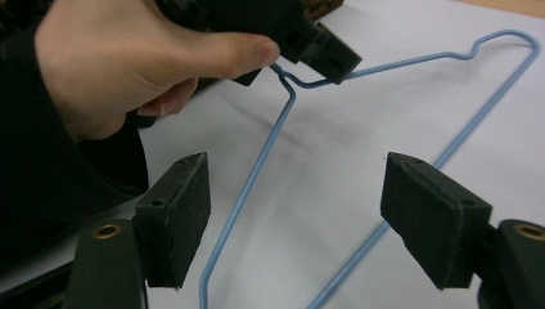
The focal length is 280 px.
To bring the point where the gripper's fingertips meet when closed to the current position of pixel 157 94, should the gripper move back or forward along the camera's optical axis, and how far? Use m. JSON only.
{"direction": "forward", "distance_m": 0.019}

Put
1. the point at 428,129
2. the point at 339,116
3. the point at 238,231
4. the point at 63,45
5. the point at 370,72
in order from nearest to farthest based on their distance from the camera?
1. the point at 63,45
2. the point at 238,231
3. the point at 428,129
4. the point at 339,116
5. the point at 370,72

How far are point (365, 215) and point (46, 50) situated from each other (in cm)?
18.0

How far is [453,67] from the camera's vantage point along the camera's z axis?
0.244 m

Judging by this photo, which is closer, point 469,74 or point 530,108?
point 530,108

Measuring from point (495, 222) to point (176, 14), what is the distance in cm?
19.7

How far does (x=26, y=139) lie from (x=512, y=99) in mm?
302

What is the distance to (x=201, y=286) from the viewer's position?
0.161 metres

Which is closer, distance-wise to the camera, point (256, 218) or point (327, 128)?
point (256, 218)

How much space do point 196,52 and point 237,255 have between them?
120mm

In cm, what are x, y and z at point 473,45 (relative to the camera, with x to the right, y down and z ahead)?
(18.6, -10.0, 25.6)

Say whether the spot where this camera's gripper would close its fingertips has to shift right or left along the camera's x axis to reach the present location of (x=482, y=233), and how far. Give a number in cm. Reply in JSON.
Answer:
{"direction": "right", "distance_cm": 4.3}

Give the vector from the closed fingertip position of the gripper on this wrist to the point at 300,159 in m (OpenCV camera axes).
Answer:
(0.012, -0.003, 0.099)

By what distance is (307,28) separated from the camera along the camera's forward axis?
0.131 m

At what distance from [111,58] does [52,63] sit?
0.92 inches

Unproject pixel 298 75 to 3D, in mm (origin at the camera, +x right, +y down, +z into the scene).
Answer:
(26, -78, 275)

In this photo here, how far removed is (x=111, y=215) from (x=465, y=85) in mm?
297

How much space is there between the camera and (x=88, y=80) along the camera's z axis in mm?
115

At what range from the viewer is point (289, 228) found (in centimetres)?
17.8

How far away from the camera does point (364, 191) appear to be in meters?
0.185

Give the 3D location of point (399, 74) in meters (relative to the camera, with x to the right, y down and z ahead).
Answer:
(0.115, -0.072, 0.251)

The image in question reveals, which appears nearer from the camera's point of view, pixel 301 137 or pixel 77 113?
pixel 77 113

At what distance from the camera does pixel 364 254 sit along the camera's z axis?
0.159 metres

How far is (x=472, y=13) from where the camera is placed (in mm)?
289

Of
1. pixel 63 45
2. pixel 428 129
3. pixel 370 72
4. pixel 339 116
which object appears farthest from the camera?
pixel 370 72

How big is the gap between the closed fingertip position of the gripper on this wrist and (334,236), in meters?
0.077

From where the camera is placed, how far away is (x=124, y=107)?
12.9cm
